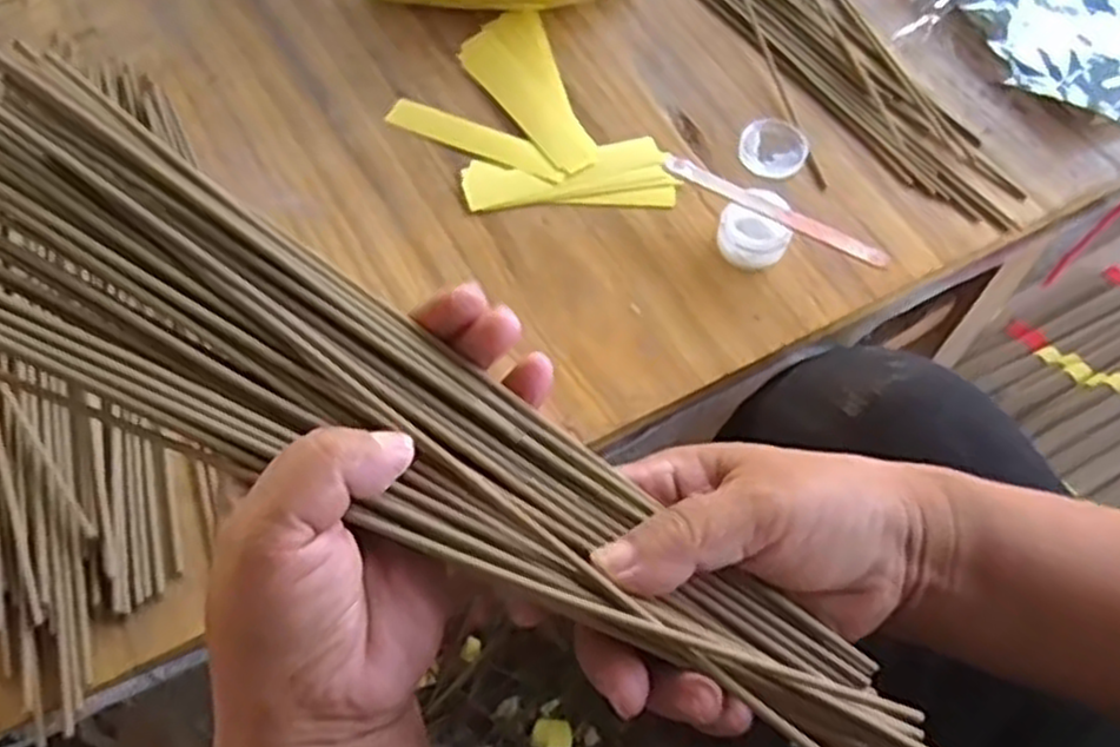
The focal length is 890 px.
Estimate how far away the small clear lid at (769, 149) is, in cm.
50.4
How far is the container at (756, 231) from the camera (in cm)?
46.2
